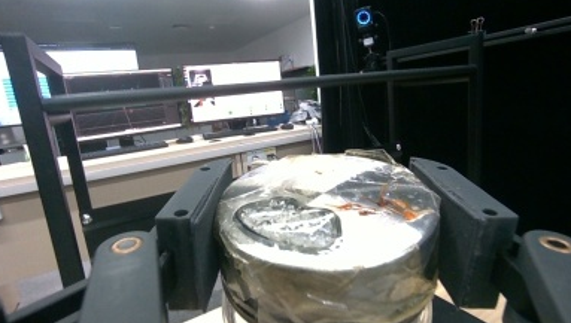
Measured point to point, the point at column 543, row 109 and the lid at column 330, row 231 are 1051 millimeters apart.
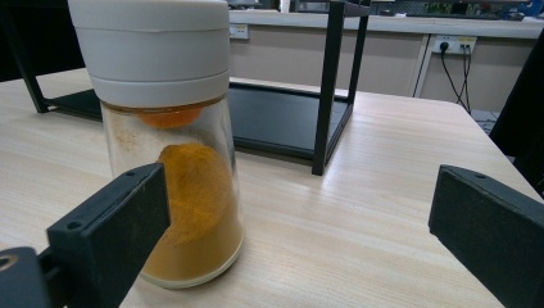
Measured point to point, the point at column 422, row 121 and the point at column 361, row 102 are 126 millimeters apart.
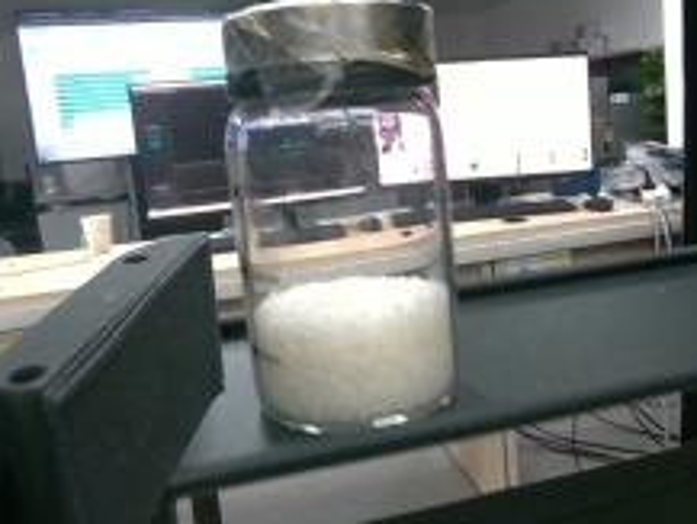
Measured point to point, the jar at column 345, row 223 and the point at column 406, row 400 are 45 millimeters apart.
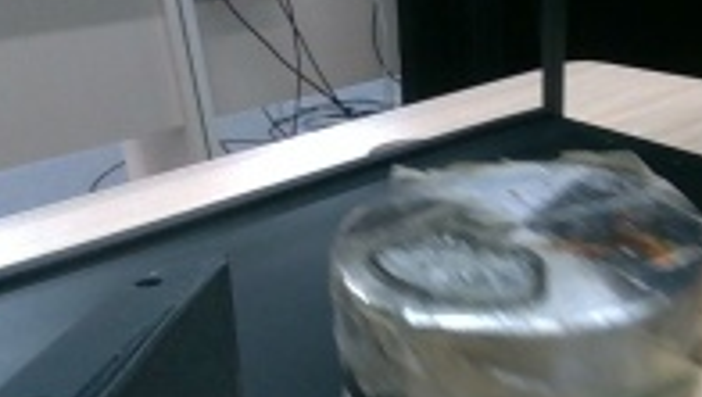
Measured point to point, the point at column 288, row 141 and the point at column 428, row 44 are 1193 millimeters apart.
